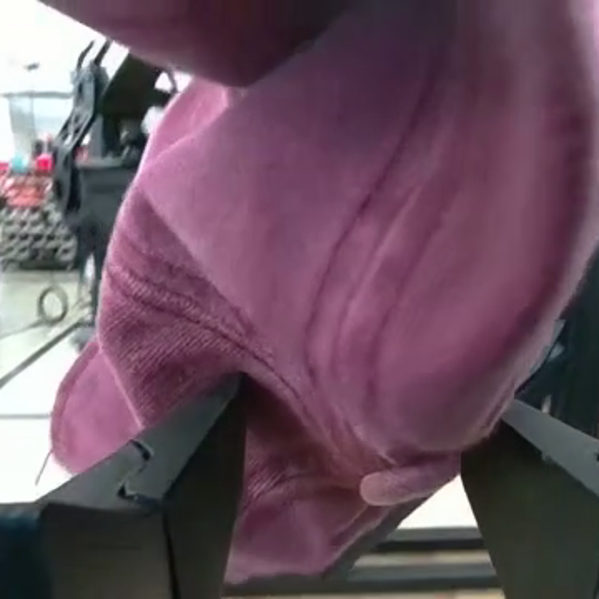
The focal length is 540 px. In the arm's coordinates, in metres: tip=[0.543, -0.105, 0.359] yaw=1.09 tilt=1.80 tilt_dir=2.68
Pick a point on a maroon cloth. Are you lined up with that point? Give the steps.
Maroon cloth: pixel (370, 250)
Spot straight below the gripper: (349, 505)
Gap right in the image ≈ -0.001 m
Gap up in the image ≈ -0.021 m (measured in the arm's xy plane; from this camera angle, the point appears above the landing spot)
Image right, in the arm's axes = (cos(yaw), sin(yaw)) = (cos(1.09), sin(1.09)) = (0.462, 0.887)
Image up, in the arm's axes = (-sin(yaw), cos(yaw)) = (-0.887, 0.462)
Move = gap right × image right + gap up × image up = -0.001 × (0.462, 0.887) + (-0.021) × (-0.887, 0.462) = (0.018, -0.011) m
Target = tip + move = (0.543, -0.105) + (0.018, -0.011) = (0.561, -0.116) m
Distance to move = √(0.018² + (-0.011)²) = 0.021 m
Lined up (within 0.02 m)? 0.021 ≥ 0.02, so no
